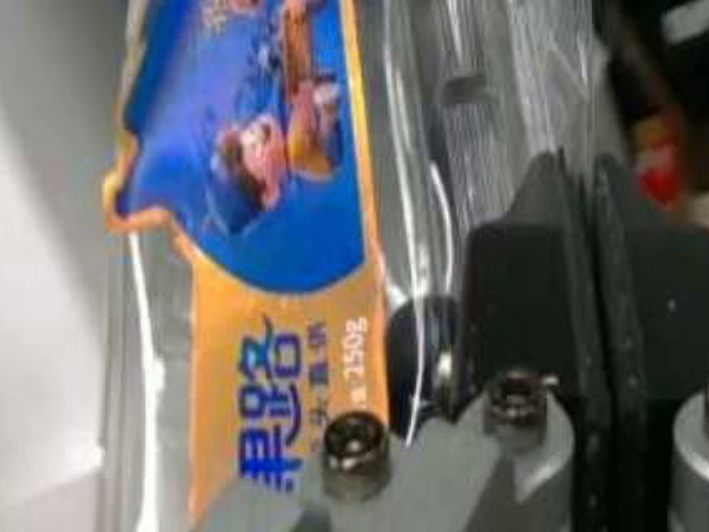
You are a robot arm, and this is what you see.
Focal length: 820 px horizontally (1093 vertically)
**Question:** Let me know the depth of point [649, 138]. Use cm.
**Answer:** around 248.9 centimeters

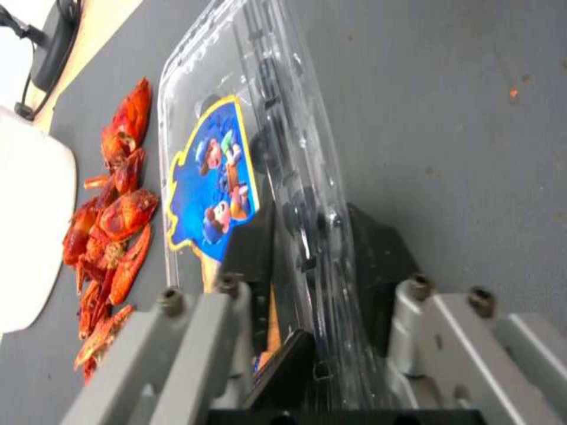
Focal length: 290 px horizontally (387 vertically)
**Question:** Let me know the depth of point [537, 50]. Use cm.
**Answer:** around 10.7 centimeters

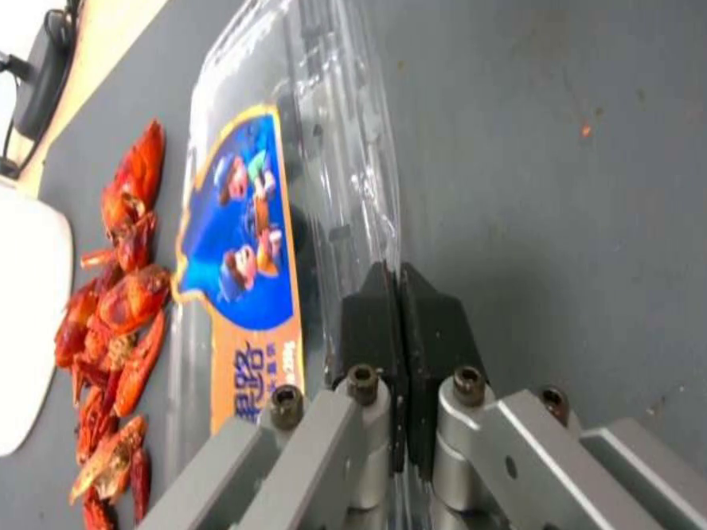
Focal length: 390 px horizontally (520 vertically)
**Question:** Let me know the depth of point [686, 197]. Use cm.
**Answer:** around 10.1 centimeters

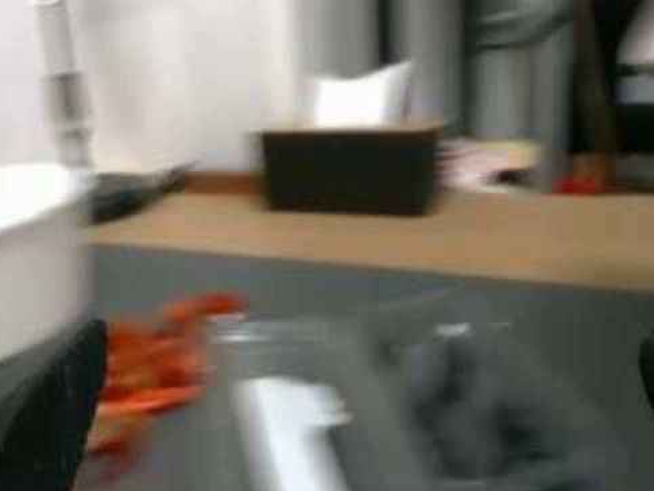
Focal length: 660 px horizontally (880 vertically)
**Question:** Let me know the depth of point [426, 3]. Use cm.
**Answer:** around 130.8 centimeters

